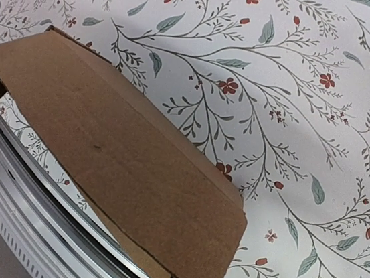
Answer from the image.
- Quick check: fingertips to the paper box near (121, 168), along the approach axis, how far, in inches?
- Around 0.5 inches.
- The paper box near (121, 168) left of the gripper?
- Yes.
